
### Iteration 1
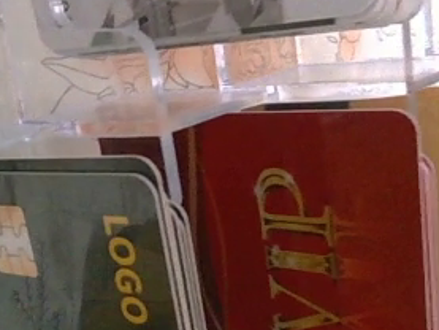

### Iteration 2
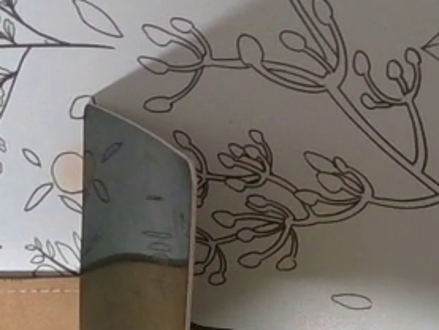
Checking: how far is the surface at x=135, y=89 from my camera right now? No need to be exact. approximately 12 cm
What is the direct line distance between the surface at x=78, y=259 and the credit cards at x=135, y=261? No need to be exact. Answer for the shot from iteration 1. approximately 1 cm
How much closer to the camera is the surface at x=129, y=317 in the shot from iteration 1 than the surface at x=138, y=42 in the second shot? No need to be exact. 3 cm
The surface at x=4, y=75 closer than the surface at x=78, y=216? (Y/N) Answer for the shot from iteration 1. N
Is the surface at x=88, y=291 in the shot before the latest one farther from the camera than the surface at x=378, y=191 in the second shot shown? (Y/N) N
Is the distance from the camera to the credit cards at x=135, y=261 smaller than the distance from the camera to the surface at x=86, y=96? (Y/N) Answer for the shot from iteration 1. Y
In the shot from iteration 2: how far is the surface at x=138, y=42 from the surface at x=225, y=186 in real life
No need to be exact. approximately 3 cm
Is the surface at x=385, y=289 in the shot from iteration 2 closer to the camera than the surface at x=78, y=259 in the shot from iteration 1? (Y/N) N
